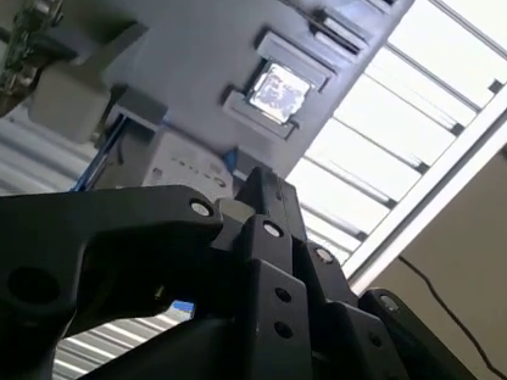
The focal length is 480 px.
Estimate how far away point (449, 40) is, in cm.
33.6
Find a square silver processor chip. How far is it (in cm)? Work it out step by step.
Location: (278, 94)
Edge pixels: (257, 80), (300, 107)
Size in pixels = √((300 - 257)² + (107 - 80)²) = 51 px
Actual size ≈ 3.6 cm
Depth = focal length × actual size / size in pixels = 480 × 3.6 / 51 = 33.9 cm
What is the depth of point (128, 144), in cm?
31.0
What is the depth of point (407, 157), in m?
0.386
